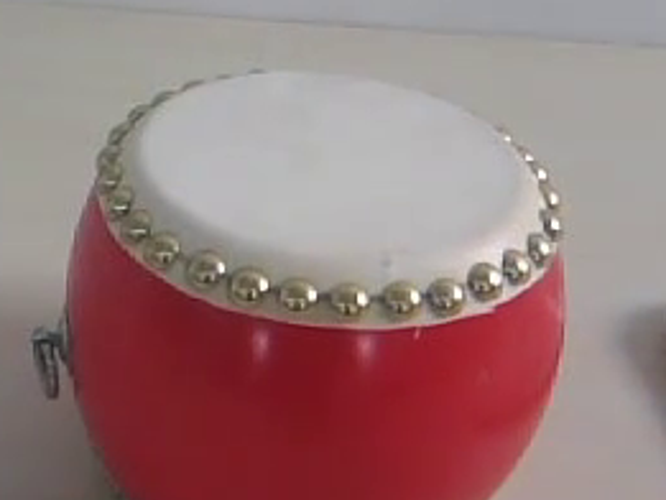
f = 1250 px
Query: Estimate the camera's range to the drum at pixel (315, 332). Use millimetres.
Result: About 286 mm
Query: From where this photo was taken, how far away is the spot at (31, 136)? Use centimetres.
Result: About 54.0 cm
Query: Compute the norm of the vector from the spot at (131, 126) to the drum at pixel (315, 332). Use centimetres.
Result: About 9.0 cm
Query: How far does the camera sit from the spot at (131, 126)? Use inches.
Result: About 13.4 in
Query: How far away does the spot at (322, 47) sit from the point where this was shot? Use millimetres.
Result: About 650 mm
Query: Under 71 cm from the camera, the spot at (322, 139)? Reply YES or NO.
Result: YES
